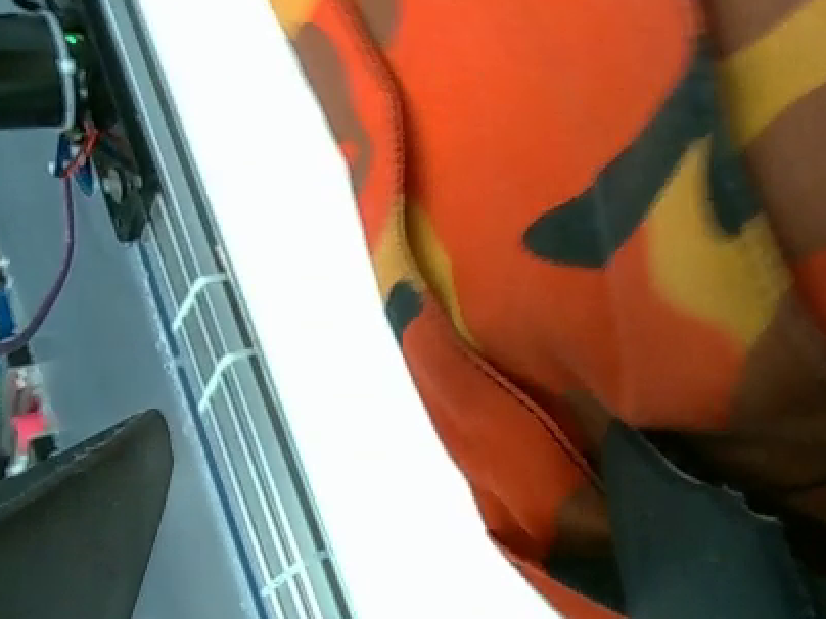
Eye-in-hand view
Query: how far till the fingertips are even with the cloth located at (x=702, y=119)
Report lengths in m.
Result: 0.011 metres
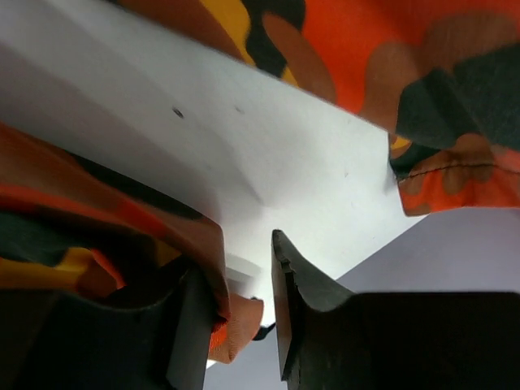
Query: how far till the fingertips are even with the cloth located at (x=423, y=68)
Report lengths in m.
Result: 0.030 metres
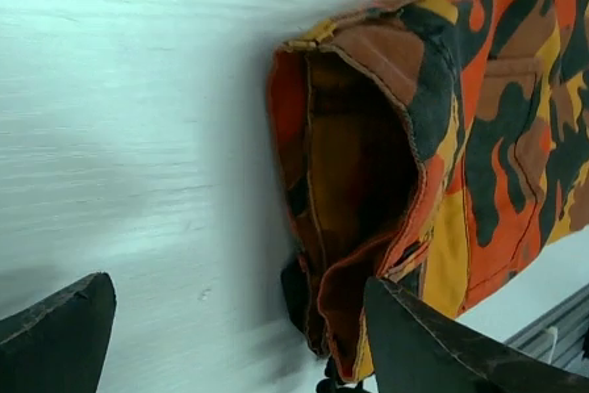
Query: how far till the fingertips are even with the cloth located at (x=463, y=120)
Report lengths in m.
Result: 0.083 metres
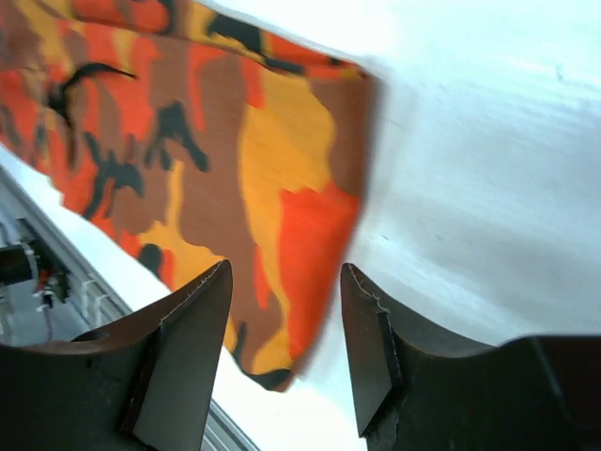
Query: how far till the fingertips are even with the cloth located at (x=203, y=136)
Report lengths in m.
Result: 0.124 metres
